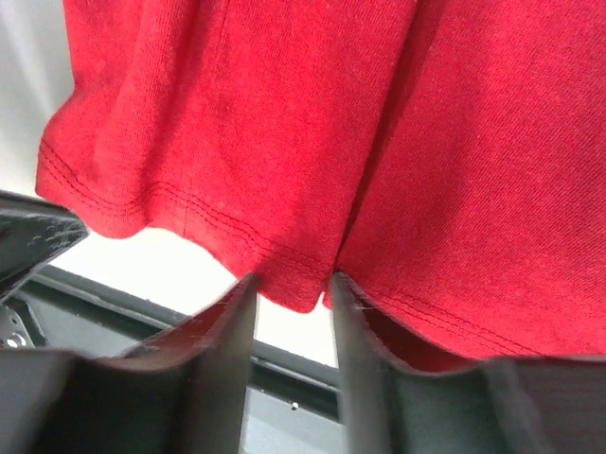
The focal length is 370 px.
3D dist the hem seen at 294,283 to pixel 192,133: 0.068 meters
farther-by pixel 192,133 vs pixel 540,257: 0.026 meters
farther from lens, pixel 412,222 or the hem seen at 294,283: The hem seen at 294,283
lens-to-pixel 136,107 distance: 0.123 meters
